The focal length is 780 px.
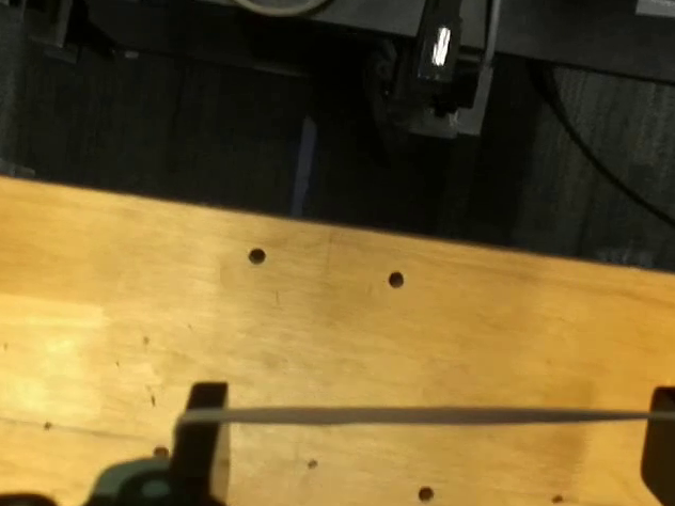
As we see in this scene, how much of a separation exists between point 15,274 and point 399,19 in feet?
0.82

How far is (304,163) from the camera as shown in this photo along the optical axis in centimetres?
123.7

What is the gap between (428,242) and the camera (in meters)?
0.43

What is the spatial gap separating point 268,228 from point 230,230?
0.069 feet

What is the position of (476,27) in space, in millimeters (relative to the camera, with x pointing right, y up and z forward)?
(72, 117, 420)

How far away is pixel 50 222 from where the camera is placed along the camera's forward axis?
1.400ft

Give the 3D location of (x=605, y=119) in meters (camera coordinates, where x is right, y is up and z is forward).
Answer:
(0.409, 0.204, 1.245)

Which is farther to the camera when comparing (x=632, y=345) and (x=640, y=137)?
(x=640, y=137)

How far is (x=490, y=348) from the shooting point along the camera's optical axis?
0.44 metres

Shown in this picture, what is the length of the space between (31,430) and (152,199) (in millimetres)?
153

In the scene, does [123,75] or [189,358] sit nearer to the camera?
[189,358]

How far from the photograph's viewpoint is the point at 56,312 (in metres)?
0.43

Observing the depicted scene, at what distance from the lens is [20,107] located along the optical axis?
1.22 metres

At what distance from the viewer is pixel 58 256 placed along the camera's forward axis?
42.9 centimetres

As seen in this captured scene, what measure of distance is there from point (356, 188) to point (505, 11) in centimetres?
82.4

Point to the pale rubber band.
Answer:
(417, 414)

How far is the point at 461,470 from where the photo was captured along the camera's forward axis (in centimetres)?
44.8
